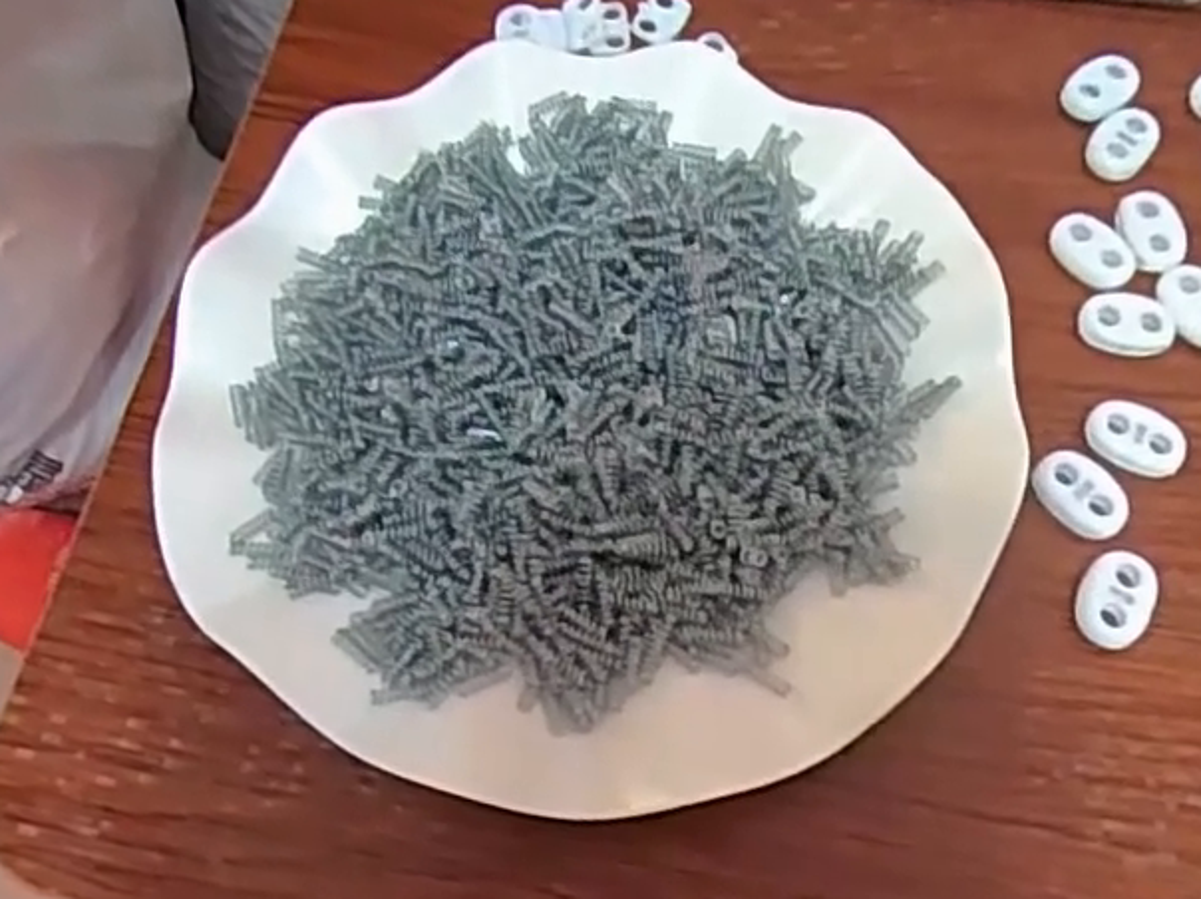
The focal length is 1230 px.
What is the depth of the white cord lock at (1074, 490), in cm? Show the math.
Opposite edges: (1042, 458), (1120, 531)
Real span ≈ 2.4 cm
Apparent span = sqrt((1120 - 1042)^2 + (531 - 458)^2) = 107 px
Depth = focal length * real span / apparent span = 1230 * 2.4 / 107 = 27.6 cm
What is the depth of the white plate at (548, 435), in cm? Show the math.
Opposite edges: (151, 446), (1027, 440)
Real span ≈ 20.3 cm
Apparent span = sqrt((1027 - 151)^2 + (446 - 440)^2) = 876 px
Depth = focal length * real span / apparent span = 1230 * 20.3 / 876 = 28.5 cm
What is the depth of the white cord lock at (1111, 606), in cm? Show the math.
Opposite edges: (1115, 550), (1115, 651)
Real span ≈ 2.2 cm
Apparent span = 651 - 550 = 101 px
Depth = focal length * real span / apparent span = 1230 * 2.2 / 101 = 26.8 cm
